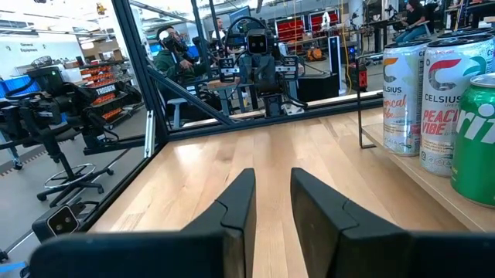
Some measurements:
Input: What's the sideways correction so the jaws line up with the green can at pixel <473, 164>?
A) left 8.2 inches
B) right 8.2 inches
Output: B
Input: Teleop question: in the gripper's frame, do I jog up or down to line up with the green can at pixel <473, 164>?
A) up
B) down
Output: B
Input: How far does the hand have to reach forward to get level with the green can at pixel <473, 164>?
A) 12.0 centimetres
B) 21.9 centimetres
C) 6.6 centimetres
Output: A
